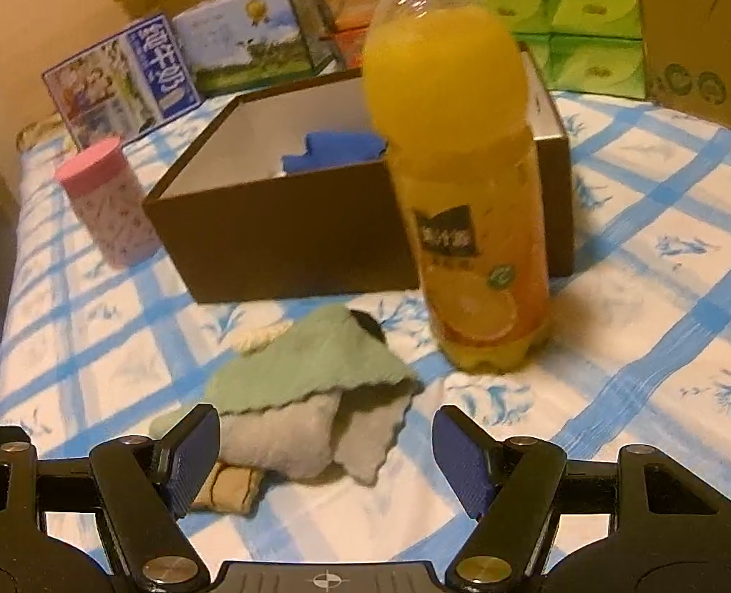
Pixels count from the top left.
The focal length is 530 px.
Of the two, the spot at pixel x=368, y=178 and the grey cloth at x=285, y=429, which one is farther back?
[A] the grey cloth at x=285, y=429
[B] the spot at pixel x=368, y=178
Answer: B
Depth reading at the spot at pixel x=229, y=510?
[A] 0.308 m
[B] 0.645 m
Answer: A
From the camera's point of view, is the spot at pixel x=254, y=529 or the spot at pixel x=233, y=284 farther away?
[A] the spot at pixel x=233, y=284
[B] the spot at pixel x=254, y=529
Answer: A
